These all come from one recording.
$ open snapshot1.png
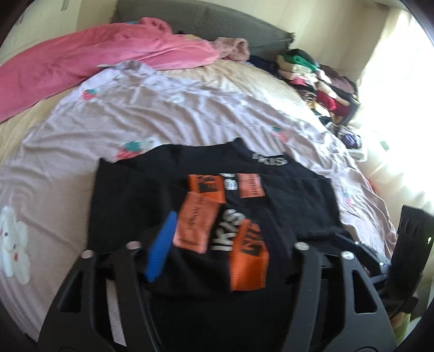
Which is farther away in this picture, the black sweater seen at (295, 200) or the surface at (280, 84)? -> The surface at (280, 84)
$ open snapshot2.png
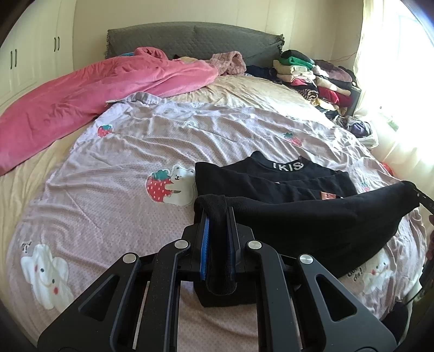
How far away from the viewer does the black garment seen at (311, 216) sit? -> 128 millimetres
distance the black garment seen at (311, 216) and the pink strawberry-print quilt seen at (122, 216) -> 250 millimetres
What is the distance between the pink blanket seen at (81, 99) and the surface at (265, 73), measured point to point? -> 1706 millimetres
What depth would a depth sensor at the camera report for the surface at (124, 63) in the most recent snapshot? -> 671 millimetres
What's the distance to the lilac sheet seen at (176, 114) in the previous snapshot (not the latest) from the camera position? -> 347 millimetres
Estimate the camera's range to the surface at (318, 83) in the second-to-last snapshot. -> 1324 millimetres
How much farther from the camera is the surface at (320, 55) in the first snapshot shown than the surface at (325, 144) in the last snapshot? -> 1189 millimetres
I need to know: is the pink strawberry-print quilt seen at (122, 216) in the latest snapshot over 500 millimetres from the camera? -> No
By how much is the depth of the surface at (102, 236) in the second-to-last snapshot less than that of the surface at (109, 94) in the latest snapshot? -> 372 millimetres
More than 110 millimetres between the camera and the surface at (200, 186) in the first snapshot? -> Yes
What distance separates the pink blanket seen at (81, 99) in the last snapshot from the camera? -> 451 millimetres
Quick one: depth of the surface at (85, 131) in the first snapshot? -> 244 millimetres
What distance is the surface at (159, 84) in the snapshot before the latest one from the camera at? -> 447 millimetres
